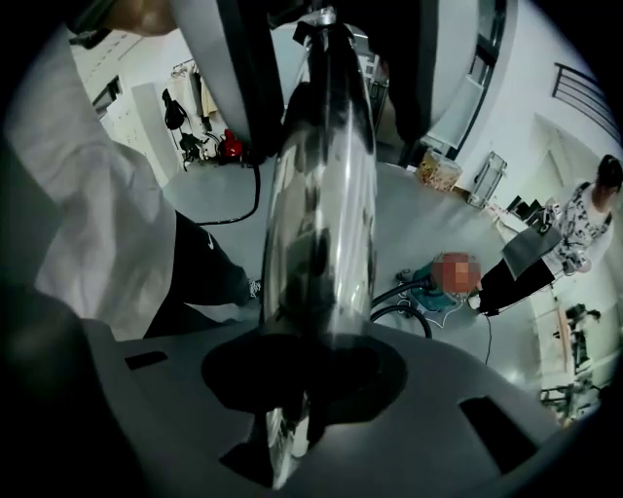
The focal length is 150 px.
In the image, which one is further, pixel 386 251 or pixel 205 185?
pixel 205 185

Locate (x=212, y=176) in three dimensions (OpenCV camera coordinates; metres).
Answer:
(-1.281, -0.908, 1.681)

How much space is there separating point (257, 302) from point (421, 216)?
6.322ft

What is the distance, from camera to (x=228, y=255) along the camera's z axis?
40.16 inches

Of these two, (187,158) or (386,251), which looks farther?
(187,158)

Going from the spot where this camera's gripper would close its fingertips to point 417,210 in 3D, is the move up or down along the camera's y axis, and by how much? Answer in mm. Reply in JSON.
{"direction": "up", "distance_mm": 460}

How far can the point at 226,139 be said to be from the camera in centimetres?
161.8

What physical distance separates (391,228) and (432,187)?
169.2 centimetres

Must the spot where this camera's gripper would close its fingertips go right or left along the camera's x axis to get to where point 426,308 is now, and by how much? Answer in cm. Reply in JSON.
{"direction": "right", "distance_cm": 80.8}

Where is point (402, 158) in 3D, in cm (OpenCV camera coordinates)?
(170.5, -153.7, 214.0)

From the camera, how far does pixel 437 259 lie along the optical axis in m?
0.72

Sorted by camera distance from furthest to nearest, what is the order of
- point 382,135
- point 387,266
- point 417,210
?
1. point 382,135
2. point 417,210
3. point 387,266

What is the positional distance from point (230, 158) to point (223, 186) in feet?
2.03

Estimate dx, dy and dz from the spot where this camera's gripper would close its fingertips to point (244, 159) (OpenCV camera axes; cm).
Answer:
(-84.8, -121.0, 164.7)

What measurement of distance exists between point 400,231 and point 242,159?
2.13 meters

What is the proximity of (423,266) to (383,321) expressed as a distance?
26.03 inches

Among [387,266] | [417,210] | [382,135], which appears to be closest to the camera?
[387,266]

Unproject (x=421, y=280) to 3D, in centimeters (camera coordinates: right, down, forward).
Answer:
(66.9, 21.7, 71.6)

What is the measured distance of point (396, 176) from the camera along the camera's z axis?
2001 millimetres

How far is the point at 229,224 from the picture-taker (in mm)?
1196

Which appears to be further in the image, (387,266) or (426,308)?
(387,266)

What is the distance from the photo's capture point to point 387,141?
195.5 centimetres

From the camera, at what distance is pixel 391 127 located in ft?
5.79

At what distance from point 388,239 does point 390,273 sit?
347 mm

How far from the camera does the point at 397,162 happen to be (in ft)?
7.30

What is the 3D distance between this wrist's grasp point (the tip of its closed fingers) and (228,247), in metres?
1.13

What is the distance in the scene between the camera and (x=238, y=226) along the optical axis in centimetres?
119.6
